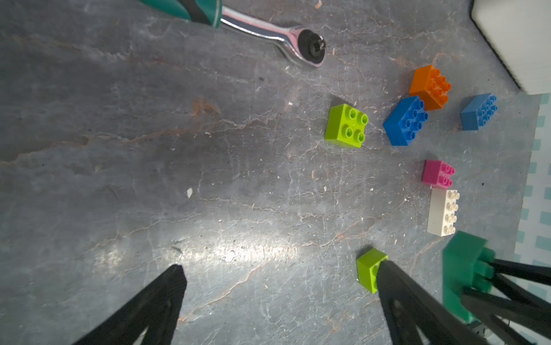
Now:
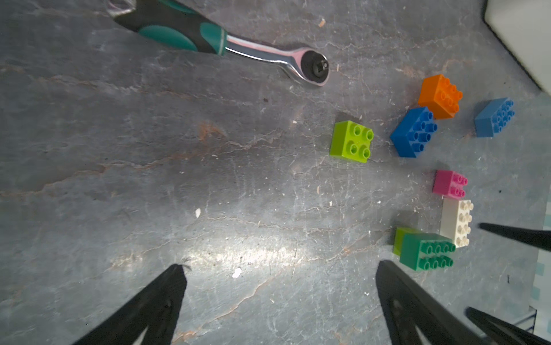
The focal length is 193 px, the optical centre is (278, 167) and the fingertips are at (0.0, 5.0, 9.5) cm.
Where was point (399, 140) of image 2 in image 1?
[392, 128]
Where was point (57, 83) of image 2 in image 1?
[34, 43]
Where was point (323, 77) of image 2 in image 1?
[319, 58]
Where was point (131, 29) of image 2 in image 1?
out of view
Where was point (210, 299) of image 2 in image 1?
[201, 283]
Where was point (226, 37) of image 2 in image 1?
[221, 8]
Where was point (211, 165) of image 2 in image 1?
[203, 143]
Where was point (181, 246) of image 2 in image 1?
[171, 227]
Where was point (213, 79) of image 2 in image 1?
[207, 53]
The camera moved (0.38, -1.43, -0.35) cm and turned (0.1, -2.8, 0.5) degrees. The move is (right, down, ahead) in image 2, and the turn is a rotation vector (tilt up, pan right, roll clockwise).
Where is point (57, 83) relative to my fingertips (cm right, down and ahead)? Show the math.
Match in image 1: (34, 43)
Lens distortion: small, but non-square pixels can throw off triangulation
Depth by eye ≈ 11.1 cm
Right of the camera ≈ -12.8 cm
Down from the camera ≈ -4.5 cm
Offset = (right, down, depth) − fingertips = (-12.8, -4.5, 11.1) − (0.0, 5.0, 9.5) = (-12.8, -9.5, 1.6) cm
Between the fingers? no
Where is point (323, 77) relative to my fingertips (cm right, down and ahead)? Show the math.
Match in image 1: (319, 58)
Lens distortion: small
Without the rotation = (319, 58) rotated by (-0.1, 2.8, -0.5) degrees = (328, 57)
Parallax in y = 57 − 77 = -20 px
Pixels from centre = 57 − 167 = -110 px
Depth = (focal length × move down − pixels from centre × move ahead) / parallax = (193 × (-1.43) − (-110) × (-0.35)) / (-20) = (-275.99 − 38.5) / (-20) = -314.49 / (-20) = 15.7 cm
Right of the camera ≈ 3.6 cm
Down from the camera ≈ -6.8 cm
Offset = (right, down, depth) − fingertips = (3.6, -6.8, 15.7) − (0.0, 5.0, 9.5) = (3.6, -11.8, 6.2) cm
Between the fingers? no
